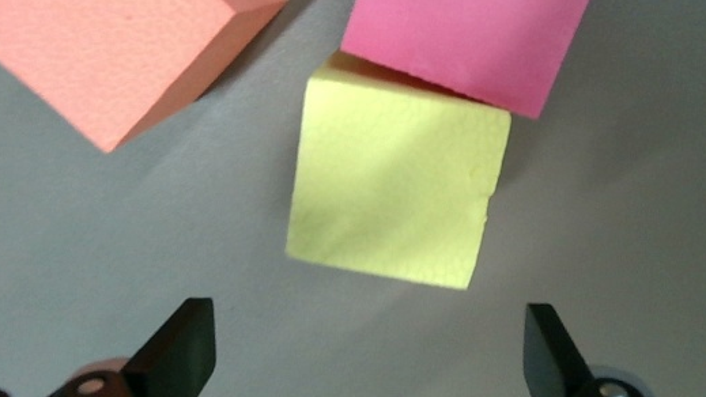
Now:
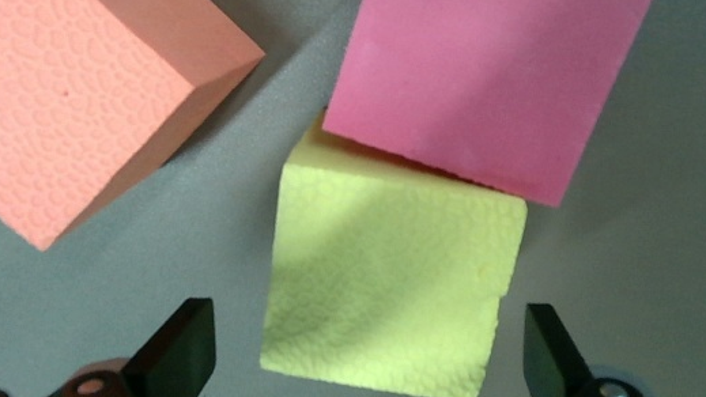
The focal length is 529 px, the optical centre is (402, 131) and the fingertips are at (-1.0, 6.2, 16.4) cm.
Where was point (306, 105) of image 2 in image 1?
[323, 45]
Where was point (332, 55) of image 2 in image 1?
[347, 0]
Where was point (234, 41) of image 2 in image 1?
out of view
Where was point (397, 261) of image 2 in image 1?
[402, 162]
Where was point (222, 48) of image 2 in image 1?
out of view
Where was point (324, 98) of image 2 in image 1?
[339, 38]
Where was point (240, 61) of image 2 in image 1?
[268, 1]
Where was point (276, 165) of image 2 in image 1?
[297, 95]
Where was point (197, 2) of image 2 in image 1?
out of view
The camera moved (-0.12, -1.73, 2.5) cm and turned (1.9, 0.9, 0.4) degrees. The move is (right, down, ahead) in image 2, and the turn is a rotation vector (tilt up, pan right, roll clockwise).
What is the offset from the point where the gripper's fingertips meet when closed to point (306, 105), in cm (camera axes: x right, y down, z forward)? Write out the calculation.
In image 1: (323, 45)
Lens distortion: small
With the camera's turn undone = (323, 45) rotated by (-1.9, -0.9, -0.4) degrees = (314, 63)
Parallax in y = 63 - 105 = -42 px
Pixels from centre = 63 - 131 = -68 px
Depth = (focal length * move down - pixels from centre * move ahead) / parallax = (529 * (-1.73) - (-68) * 2.5) / (-42) = (-915.17 - (-170)) / (-42) = -745.17 / (-42) = 17.7 cm
Right of the camera = (x - centre x) * depth / focal length = (306 - 402) * 17.7 / 529 = -3.2 cm
Down from the camera = (y - centre y) * depth / focal length = (105 - 131) * 17.7 / 529 = -0.9 cm
From the fingertips = (right, down, depth) - fingertips = (-3.2, -0.9, 17.7) - (-1.0, 6.2, 16.4) = (-2.2, -7.1, 1.3) cm
Is that point where the fingertips would close? no
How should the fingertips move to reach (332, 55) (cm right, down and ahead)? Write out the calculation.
In image 1: (347, 0)
Lens distortion: small
With the camera's turn undone = (347, 0) rotated by (-1.9, -0.9, -0.4) degrees = (338, 19)
Parallax in y = 19 - 55 = -36 px
Pixels from centre = 19 - 131 = -112 px
Depth = (focal length * move down - pixels from centre * move ahead) / parallax = (529 * (-1.73) - (-112) * 2.5) / (-36) = (-915.17 - (-280)) / (-36) = -635.17 / (-36) = 17.6 cm
Right of the camera = (x - centre x) * depth / focal length = (332 - 402) * 17.6 / 529 = -2.3 cm
Down from the camera = (y - centre y) * depth / focal length = (55 - 131) * 17.6 / 529 = -2.5 cm
From the fingertips = (right, down, depth) - fingertips = (-2.3, -2.5, 17.6) - (-1.0, 6.2, 16.4) = (-1.3, -8.7, 1.2) cm
Is that point where the fingertips would close? no
